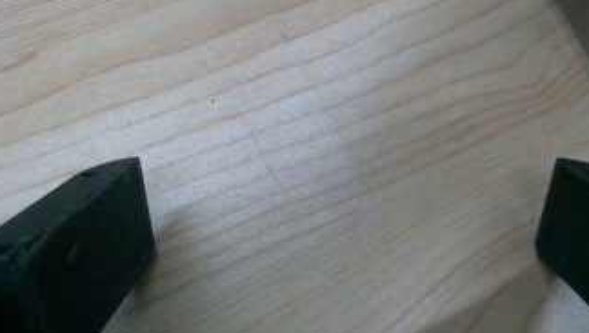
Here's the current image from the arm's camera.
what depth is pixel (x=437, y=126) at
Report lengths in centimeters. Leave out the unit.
10.6
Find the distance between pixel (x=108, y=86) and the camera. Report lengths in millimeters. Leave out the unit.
116
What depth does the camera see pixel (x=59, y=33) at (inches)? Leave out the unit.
4.9
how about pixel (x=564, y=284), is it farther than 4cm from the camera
yes
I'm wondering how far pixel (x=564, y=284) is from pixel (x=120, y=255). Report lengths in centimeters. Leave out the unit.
9.7
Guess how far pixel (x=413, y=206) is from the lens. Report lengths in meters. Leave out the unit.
0.097
